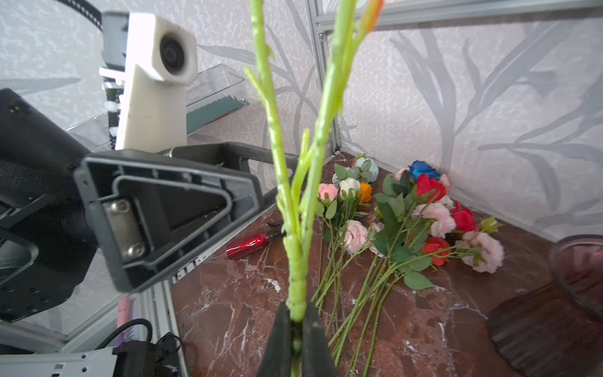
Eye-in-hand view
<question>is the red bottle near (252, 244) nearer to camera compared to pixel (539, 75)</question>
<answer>nope</answer>
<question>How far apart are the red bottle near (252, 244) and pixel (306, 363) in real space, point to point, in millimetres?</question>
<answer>544 mm</answer>
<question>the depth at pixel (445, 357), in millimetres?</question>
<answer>354 mm</answer>
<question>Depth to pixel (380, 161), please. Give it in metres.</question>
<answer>0.738 m</answer>
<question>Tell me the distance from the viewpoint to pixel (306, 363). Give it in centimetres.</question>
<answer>6.1 cm</answer>
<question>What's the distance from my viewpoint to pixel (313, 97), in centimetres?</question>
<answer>74.1 cm</answer>
